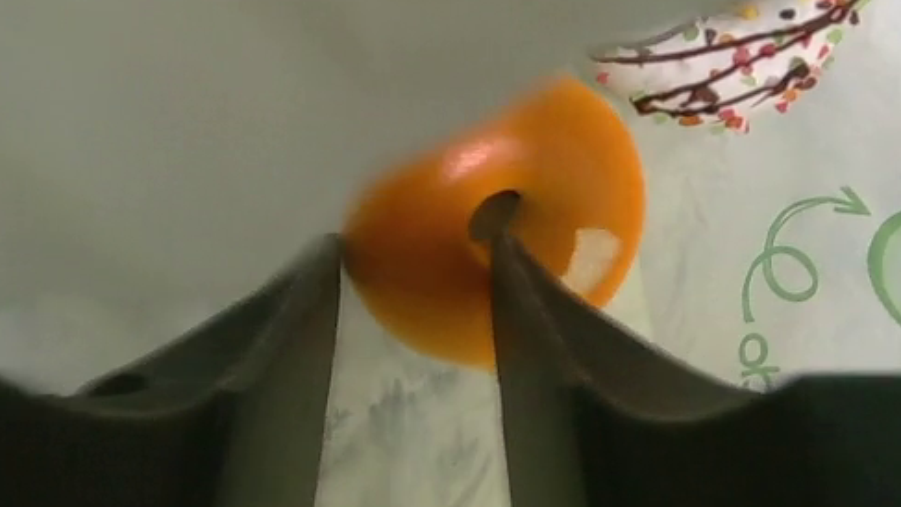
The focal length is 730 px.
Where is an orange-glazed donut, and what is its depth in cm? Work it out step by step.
Position in the image: (561, 150)
Edges: (370, 308), (637, 161)
Span in pixels = √((637 - 370)² + (308 - 161)²) = 305 px
Real span ≈ 6.5 cm
Depth = focal length × real span / span in pixels = 730 × 6.5 / 305 = 15.6 cm
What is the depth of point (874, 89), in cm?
21.0
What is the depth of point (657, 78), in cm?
18.7
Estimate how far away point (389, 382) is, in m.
0.184
